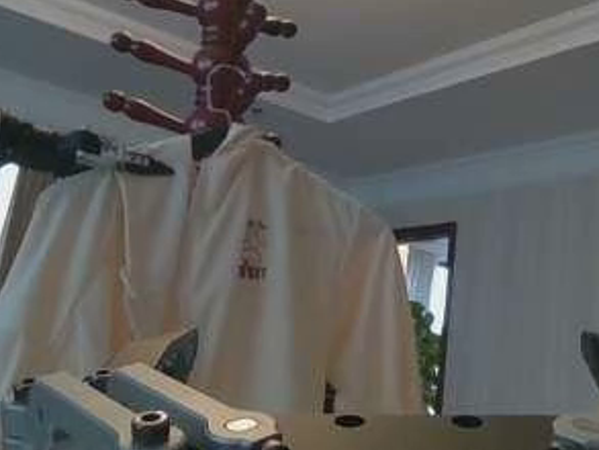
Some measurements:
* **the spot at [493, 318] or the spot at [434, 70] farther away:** the spot at [493, 318]
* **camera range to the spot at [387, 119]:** 4.48 meters
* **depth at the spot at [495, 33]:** 3.54 meters
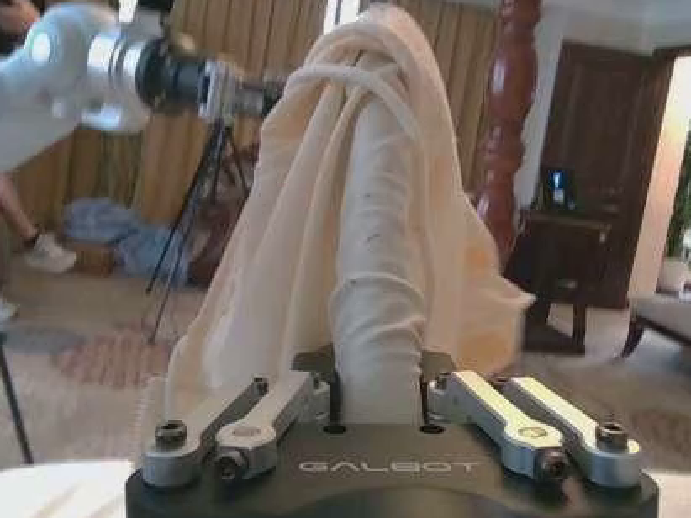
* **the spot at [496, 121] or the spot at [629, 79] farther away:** the spot at [629, 79]
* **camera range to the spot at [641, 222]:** 5.25 meters
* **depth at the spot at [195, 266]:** 4.02 meters
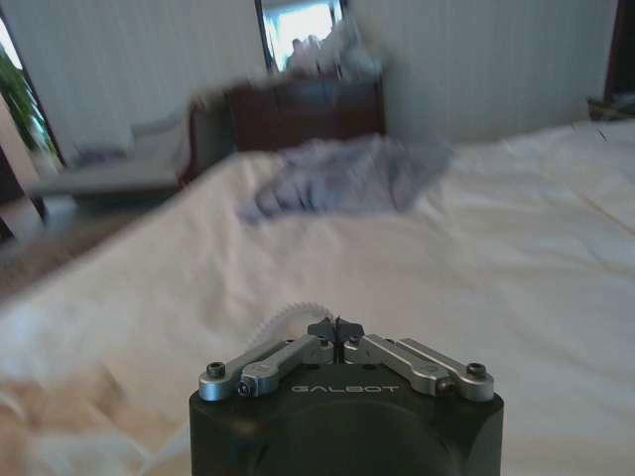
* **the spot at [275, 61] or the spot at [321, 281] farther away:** the spot at [275, 61]
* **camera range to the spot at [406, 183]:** 0.96 meters
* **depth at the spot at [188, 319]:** 0.56 meters
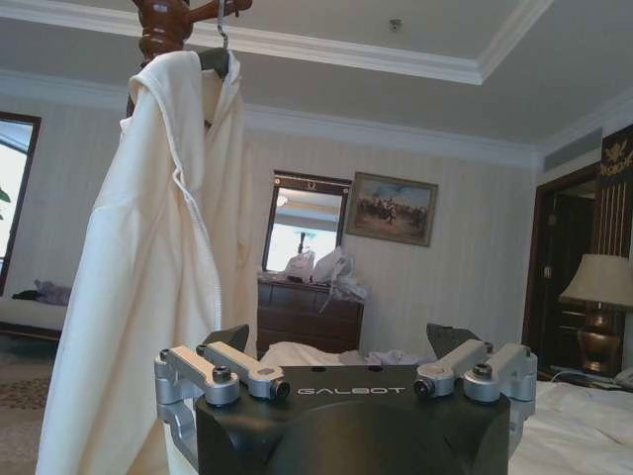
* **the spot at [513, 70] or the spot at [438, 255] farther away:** the spot at [438, 255]
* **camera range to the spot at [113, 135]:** 3.80 meters
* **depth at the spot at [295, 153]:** 3.80 meters
